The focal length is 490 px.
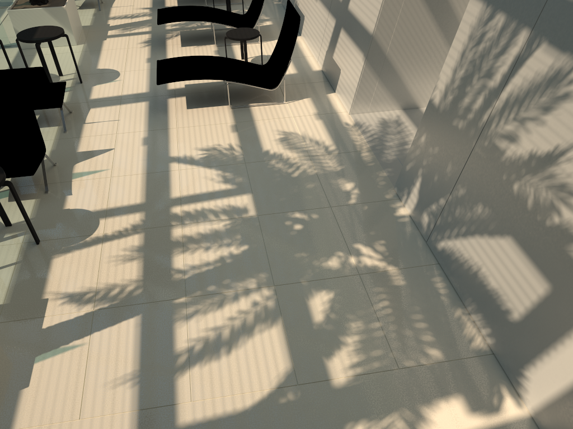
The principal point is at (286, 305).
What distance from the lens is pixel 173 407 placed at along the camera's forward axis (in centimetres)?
366

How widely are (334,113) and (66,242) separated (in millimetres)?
4175

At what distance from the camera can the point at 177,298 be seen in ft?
14.6

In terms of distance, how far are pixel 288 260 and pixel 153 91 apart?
460 centimetres

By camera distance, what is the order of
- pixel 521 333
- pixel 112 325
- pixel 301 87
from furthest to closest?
pixel 301 87
pixel 112 325
pixel 521 333

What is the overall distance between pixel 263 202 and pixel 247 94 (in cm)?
295

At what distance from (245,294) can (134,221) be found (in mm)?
1716

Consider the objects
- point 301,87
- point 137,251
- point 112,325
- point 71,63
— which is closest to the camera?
point 112,325

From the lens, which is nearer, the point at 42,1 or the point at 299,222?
the point at 299,222

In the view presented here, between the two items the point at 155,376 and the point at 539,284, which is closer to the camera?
the point at 539,284

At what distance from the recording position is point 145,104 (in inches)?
289

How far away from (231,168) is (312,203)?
1.24m

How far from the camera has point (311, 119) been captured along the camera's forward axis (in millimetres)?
6918

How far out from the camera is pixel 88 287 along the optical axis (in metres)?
4.58

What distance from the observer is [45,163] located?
20.2 ft

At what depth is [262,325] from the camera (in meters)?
4.22

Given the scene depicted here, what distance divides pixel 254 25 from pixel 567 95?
281 inches

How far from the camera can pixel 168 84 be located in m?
7.85

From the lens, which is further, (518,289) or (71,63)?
(71,63)

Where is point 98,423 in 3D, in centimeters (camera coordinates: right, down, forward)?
(-138, 87, 358)

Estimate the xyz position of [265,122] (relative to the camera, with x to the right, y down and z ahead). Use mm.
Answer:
(-296, -2589, 6887)

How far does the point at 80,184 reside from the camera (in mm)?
5823

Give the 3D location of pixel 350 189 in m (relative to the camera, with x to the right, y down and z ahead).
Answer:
(0.74, -1.34, 5.67)
